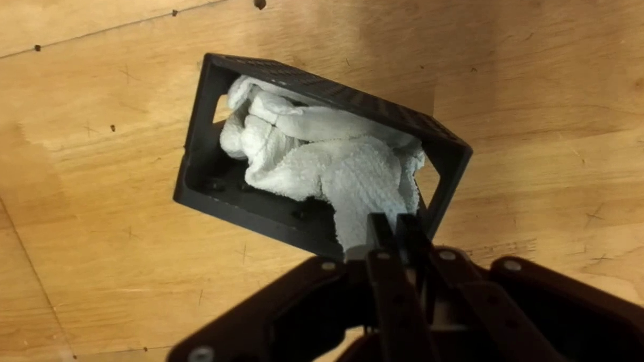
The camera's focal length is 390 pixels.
In terms of distance from the camera, does point (370, 186) exceed point (585, 164)? True or false?

false

I'd like the distance from the camera to point (349, 351). Give it in meters. Tell me briefly.

Looking through the camera, point (349, 351) is about 0.089 m away.

I'd like the distance from the camera to point (376, 222). Give it in meters. Tell me briefly.

Seen from the camera, point (376, 222) lies at a depth of 0.156 m.

If I'm looking through this camera, how far away is point (435, 36) (meters)? Tell me briefly.

Measured from the camera, point (435, 36) is 0.292 m away.

nearer the camera? point (416, 314) or point (22, 68)
Tell me briefly.

From the camera's viewpoint, the closer of point (416, 314) and point (22, 68) is point (416, 314).

